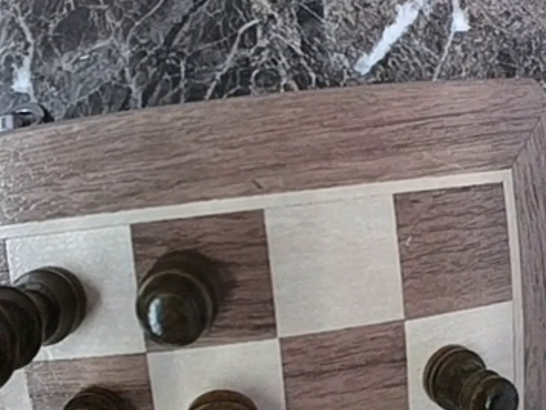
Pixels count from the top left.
Question: Checking: how far is the point at column 59, row 203 from my camera right now? Roughly is fine. Don't use digits.
Answer: eleven centimetres

Question: How much distance separates the camera from the point at column 266, row 212? Roughly is fine. Don't use digits.
Answer: twelve centimetres

Question: Estimate depth: the point at column 342, row 220. Roughly is fine. Don't use digits.
Answer: twelve centimetres

Question: For this image, determine the depth of the point at column 385, row 409. Roughly is fine. Don't use digits.
Answer: twelve centimetres

